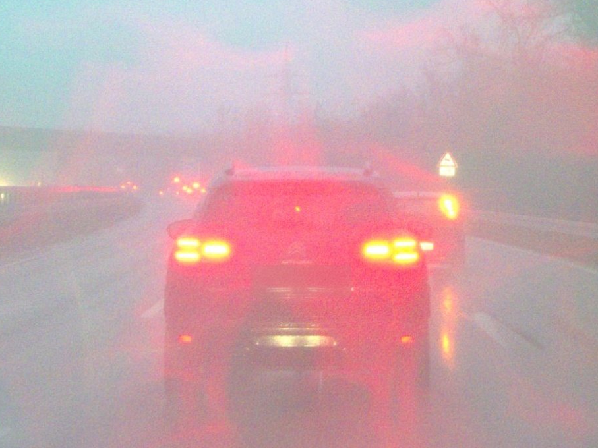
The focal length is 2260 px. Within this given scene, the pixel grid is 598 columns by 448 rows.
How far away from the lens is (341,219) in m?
14.1

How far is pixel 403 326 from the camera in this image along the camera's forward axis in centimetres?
1411

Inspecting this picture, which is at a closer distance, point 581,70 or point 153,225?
point 153,225

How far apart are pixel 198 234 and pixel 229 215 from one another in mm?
320

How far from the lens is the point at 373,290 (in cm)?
1412

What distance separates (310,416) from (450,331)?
3.38 ft

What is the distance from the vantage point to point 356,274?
14114 mm

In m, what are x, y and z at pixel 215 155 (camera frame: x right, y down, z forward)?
(-0.52, -0.43, 14.20)

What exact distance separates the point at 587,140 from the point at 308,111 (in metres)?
31.6

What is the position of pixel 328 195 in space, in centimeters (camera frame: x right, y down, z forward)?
(18, -18, 1411)

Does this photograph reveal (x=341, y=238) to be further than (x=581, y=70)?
No

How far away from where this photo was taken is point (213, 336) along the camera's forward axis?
1421 centimetres

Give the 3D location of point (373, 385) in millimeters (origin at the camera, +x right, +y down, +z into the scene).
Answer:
(466, 1006, 14154)

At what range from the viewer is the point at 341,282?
1408cm

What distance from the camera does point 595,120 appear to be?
45.1 metres

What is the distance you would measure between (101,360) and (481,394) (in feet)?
7.87

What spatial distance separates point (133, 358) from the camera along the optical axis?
14.2 m

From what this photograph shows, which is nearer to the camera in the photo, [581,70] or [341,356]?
[341,356]

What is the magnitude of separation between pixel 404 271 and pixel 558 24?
3144 cm

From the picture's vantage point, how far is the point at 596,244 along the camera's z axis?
148 ft

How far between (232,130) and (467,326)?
6.29ft
